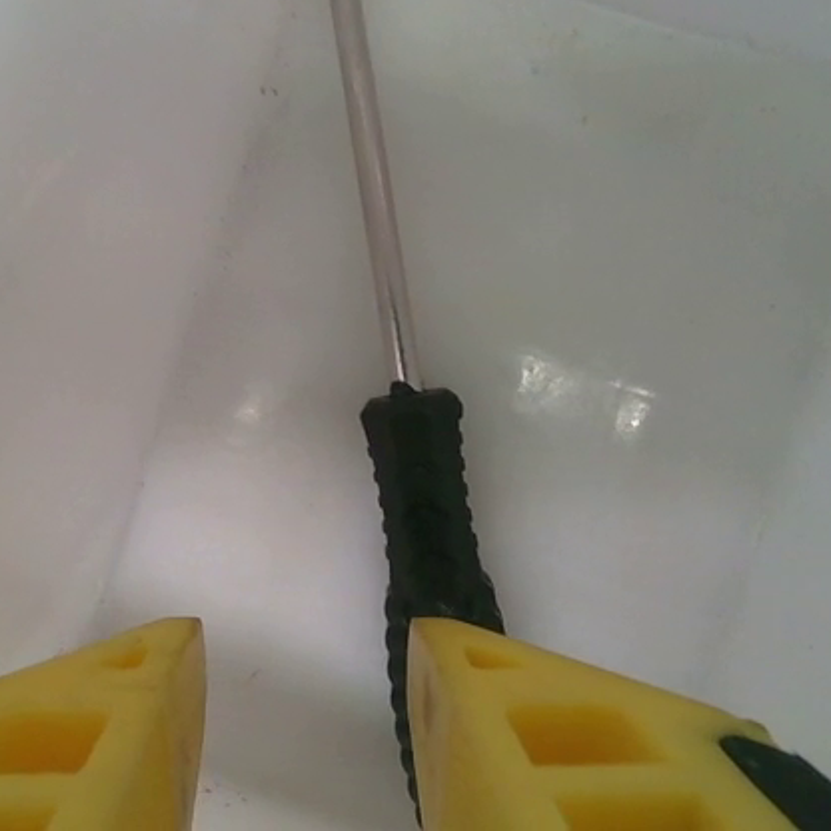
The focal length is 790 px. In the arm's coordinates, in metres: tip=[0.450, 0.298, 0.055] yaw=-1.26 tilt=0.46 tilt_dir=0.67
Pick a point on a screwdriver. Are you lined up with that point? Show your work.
Screwdriver: at (422, 472)
Spot straight below the gripper: (345, 565)
Gap right in the image ≈ 0.013 m
Gap up in the image ≈ 0.018 m
Image right, in the arm's axes = (cos(yaw), sin(yaw)) = (cos(-1.26), sin(-1.26)) = (0.306, -0.952)
Image up, in the arm's axes = (-sin(yaw), cos(yaw)) = (0.952, 0.306)
Move = gap right × image right + gap up × image up = 0.013 × (0.306, -0.952) + 0.018 × (0.952, 0.306) = (0.021, -0.007) m
New position = tip + move = (0.450, 0.298) + (0.021, -0.007) = (0.471, 0.291) m
Distance to move = √(0.021² + (-0.007)²) = 0.022 m
Lined up (within 0.02 m)? 0.022 ≥ 0.02, so no
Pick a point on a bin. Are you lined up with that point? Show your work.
Bin: at (22, 272)
Spot straight below the gripper: (345, 565)
Gap right in the image ≈ -0.057 m
Gap up in the image ≈ 0.050 m
Image right, in the arm's axes = (cos(yaw), sin(yaw)) = (cos(-1.26), sin(-1.26)) = (0.306, -0.952)
Image up, in the arm's axes = (-sin(yaw), cos(yaw)) = (0.952, 0.306)
Move = gap right × image right + gap up × image up = -0.057 × (0.306, -0.952) + 0.050 × (0.952, 0.306) = (0.030, 0.070) m
New position = tip + move = (0.450, 0.298) + (0.030, 0.070) = (0.480, 0.368) m
Distance to move = √(0.030² + 0.070²) = 0.076 m
Lined up (within 0.02 m)? 0.076 ≥ 0.02, so no
